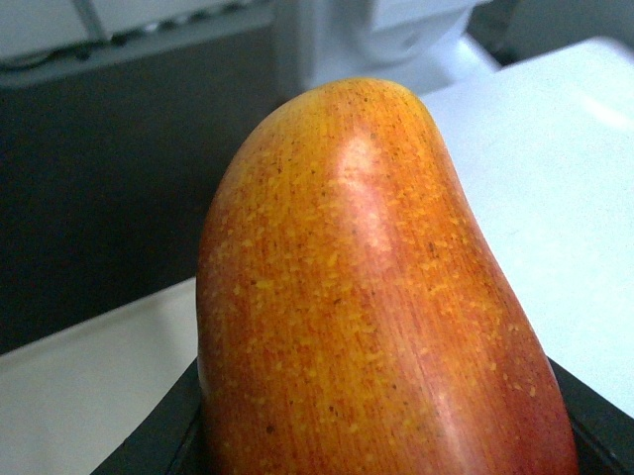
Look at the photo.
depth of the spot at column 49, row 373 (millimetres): 270
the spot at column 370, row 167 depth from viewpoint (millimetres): 67
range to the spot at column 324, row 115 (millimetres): 73
